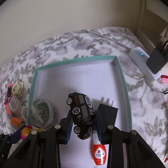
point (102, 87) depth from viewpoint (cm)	18.2
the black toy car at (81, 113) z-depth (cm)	9.9
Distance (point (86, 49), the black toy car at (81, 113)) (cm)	21.1
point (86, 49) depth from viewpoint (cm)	24.5
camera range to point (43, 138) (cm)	5.8
